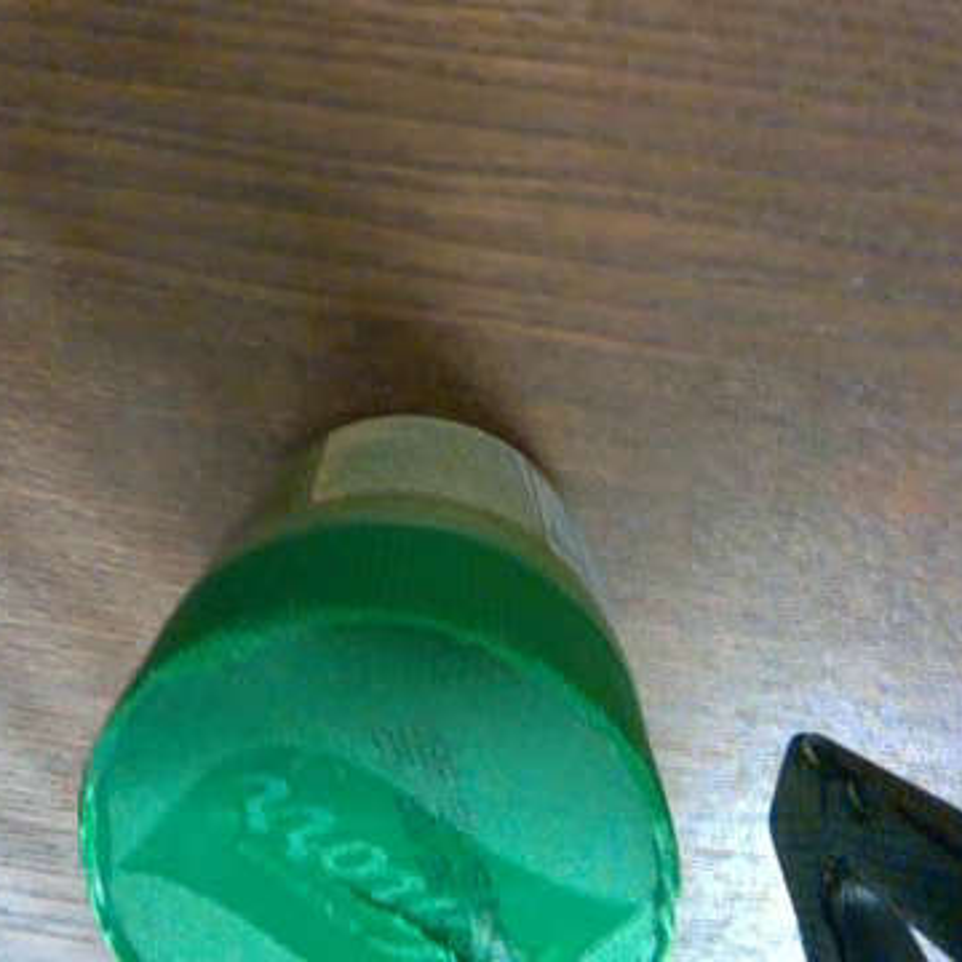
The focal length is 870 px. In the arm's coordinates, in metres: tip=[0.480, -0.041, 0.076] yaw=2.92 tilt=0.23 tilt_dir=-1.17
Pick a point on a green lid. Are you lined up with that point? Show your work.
Green lid: at (370, 778)
Going straight down, the gripper lands at: (343, 790)
Offset right in the image ≈ 0.003 m
Offset up in the image ≈ 0.004 m
Image right, in the arm's axes = (cos(yaw), sin(yaw)) = (cos(2.92), sin(2.92)) = (-0.976, 0.220)
Image up, in the arm's axes = (-sin(yaw), cos(yaw)) = (-0.220, -0.976)
Move = offset right * image right + offset up * image up = 0.003 * (-0.976, 0.220) + 0.004 * (-0.220, -0.976) = (-0.004, -0.003) m
Target = tip + move = (0.480, -0.041) + (-0.004, -0.003) = (0.476, -0.044) m
Distance to move = sqrt((-0.004)^2 + (-0.003)^2) = 0.005 m
Lined up (within 0.02 m)? 0.005 < 0.02, so yes
